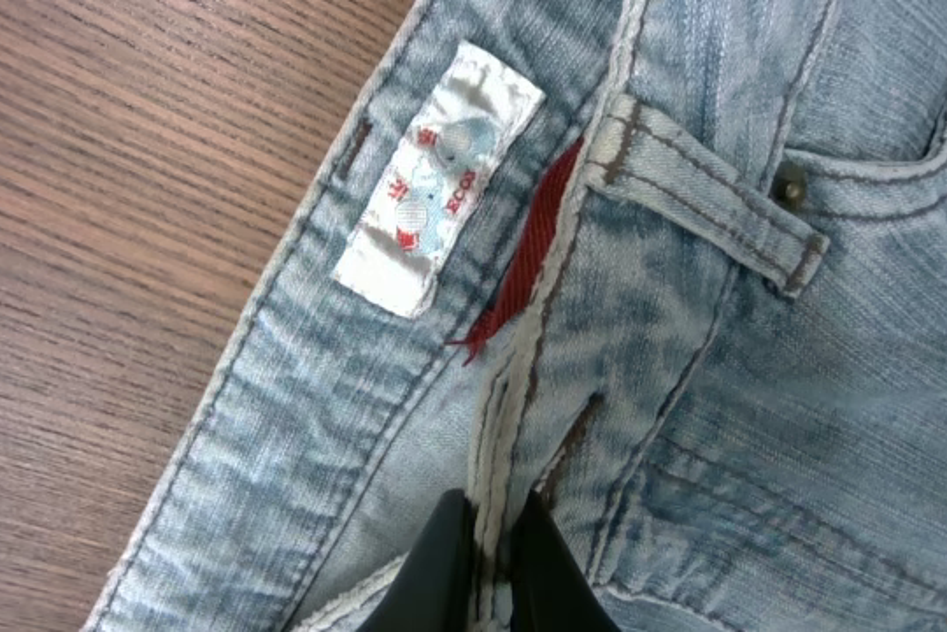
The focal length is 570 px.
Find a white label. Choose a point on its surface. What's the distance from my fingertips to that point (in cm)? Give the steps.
Where the fingertips would meet: pixel (492, 518), depth ≈ 9.5 cm
White label: pixel (470, 120), depth ≈ 10.4 cm
Forward = object depth - fingertip depth = 10.4 - 9.5 = 0.9 cm
Right of the fingertips ≈ -0.4 cm
Down from the fingertips ≈ -7.0 cm
Total distance = √(forward² + right² + down²) = √(0.9² + (-0.4)² + (-7.0)²) = 7.1 cm
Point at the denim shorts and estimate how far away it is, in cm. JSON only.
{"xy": [763, 385], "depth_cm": 12.9}
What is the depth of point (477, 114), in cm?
10.4
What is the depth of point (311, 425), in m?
0.116
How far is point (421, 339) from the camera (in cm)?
11.2
